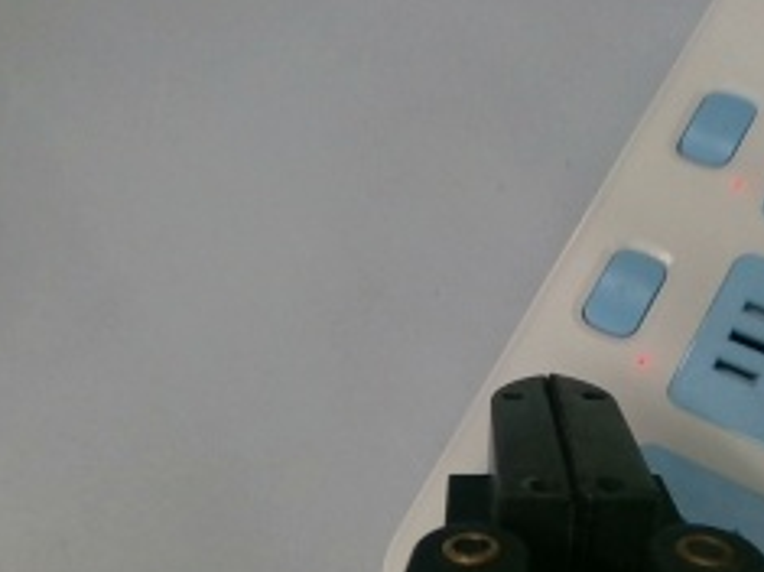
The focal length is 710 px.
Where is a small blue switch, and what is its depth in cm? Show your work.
Location: (625, 290)
Edges: (601, 332), (646, 253)
Size in pixels = √((646 − 601)² + (332 − 253)²) = 91 px
Actual size ≈ 1.8 cm
Distance from the camera = focal length × actual size ÷ size in pixels = 710 × 1.8 ÷ 91 = 14.0 cm
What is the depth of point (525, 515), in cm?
7.6
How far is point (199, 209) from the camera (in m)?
0.207
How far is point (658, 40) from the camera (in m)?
0.191
